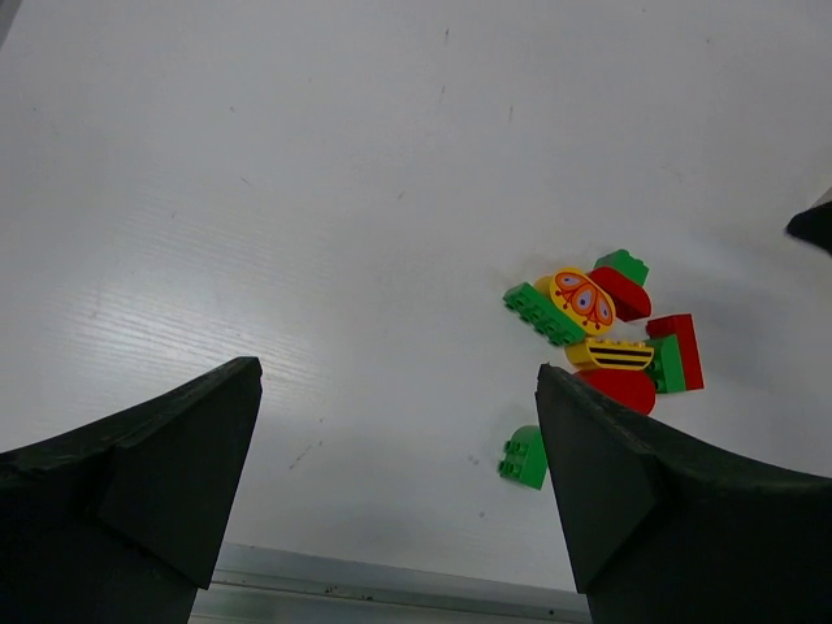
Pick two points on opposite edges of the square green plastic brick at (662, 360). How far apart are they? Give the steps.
Physical size ≈ 4.3 cm
Edge pixels: (659, 340), (668, 392)
Size in the image = √((668 − 659)² + (392 − 340)²) = 53 px
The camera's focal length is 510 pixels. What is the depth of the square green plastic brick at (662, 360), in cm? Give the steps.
Distance = focal length × physical size ÷ size in the image = 510 × 4.3 ÷ 53 = 41.4 cm
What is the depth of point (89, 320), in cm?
32.8
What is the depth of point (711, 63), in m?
0.524
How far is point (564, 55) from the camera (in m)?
0.471
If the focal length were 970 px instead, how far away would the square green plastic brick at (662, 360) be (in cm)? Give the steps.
Distance = focal length × physical size ÷ size in the image = 970 × 4.3 ÷ 53 = 78.7 cm
